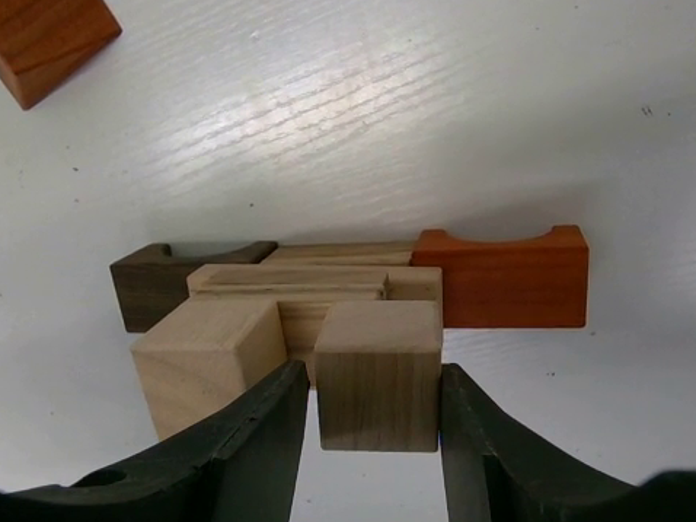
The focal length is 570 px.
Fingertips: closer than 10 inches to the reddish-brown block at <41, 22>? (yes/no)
yes
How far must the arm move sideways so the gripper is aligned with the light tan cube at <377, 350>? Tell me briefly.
About 0.1 inches right, I think.
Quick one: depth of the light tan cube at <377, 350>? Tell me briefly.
Roughly 5.2 inches from the viewpoint.
